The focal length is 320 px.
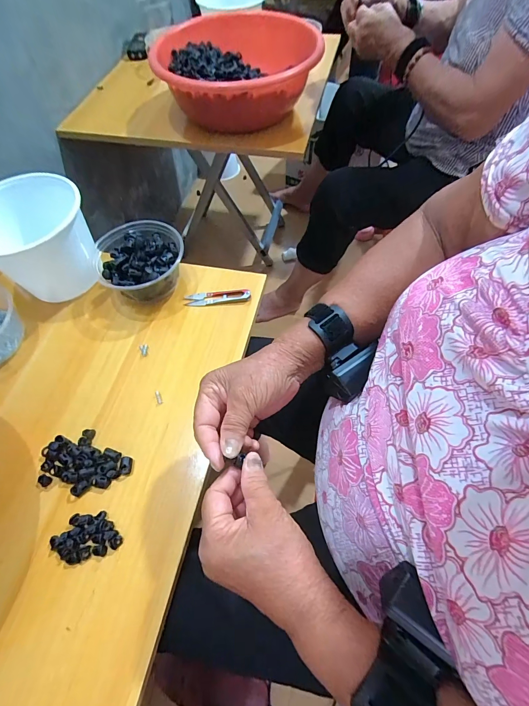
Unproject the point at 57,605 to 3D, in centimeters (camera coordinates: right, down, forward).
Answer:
(-21.4, 26.2, 29.0)

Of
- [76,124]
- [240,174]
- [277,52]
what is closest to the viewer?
[76,124]

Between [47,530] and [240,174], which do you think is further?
[240,174]

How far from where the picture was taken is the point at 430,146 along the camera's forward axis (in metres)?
0.791

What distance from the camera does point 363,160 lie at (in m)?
1.186

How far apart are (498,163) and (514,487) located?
8.79 inches

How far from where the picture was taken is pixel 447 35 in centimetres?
86.2

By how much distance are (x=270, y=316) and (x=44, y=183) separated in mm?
689

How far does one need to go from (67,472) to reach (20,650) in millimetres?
169

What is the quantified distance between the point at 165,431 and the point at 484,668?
0.341 m

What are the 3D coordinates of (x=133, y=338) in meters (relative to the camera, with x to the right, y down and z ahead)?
(-0.192, -0.014, 0.457)

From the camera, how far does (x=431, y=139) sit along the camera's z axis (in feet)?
2.608

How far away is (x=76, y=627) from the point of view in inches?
11.03

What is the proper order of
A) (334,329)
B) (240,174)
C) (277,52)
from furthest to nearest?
(240,174) > (277,52) > (334,329)

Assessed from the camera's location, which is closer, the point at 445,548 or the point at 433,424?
the point at 445,548

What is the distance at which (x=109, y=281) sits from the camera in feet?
1.481

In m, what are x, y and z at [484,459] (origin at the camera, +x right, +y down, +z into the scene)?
(0.117, 0.059, 0.167)

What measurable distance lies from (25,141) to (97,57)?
0.406 meters

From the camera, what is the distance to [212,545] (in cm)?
21.7

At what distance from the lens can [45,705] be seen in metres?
0.248

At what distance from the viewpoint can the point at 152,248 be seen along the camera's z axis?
1.549 ft

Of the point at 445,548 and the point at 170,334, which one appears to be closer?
the point at 445,548

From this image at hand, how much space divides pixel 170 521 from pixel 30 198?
18.78 inches
